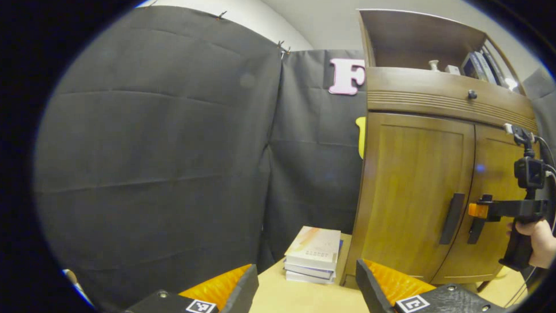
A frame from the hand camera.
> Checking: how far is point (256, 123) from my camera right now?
roughly 40.7 in
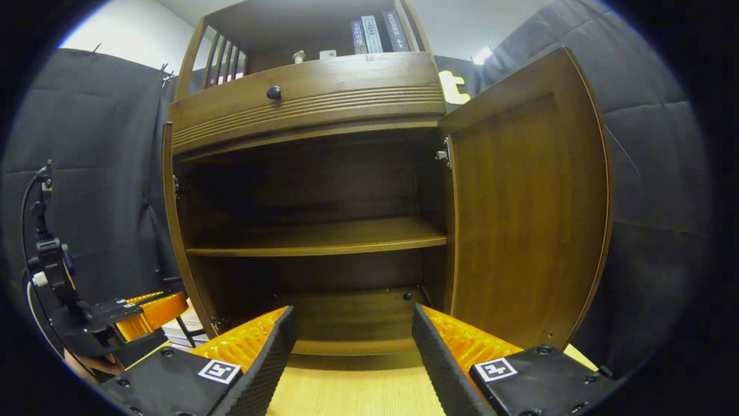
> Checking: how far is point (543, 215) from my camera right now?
roughly 6.4 in
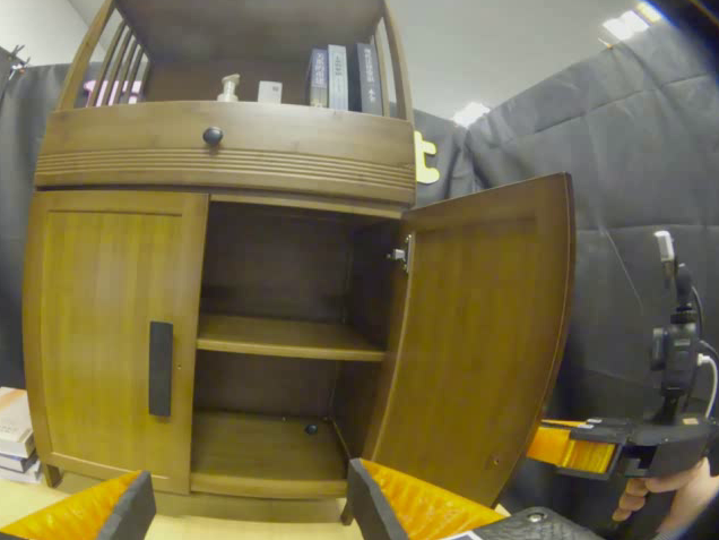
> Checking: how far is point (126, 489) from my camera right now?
roughly 3.7 in
